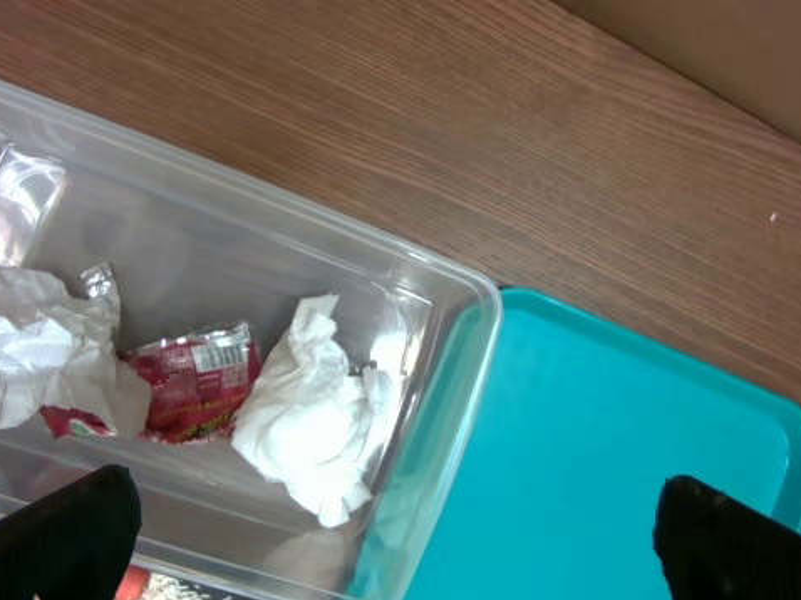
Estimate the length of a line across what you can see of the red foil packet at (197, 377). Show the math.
Actual size ≈ 6.4 cm
Edges: (189, 335), (209, 437)
Apparent size = √((209 − 189)² + (437 − 335)²) = 104 px
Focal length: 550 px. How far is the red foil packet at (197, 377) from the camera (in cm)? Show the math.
Depth = focal length × actual size ÷ apparent size = 550 × 6.4 ÷ 104 = 33.8 cm
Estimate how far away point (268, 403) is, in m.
0.30
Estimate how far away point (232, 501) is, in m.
0.34
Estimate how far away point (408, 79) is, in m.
0.38
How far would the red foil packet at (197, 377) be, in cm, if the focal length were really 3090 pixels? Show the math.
Depth = focal length × actual size ÷ apparent size = 3090 × 6.4 ÷ 104 = 190.2 cm
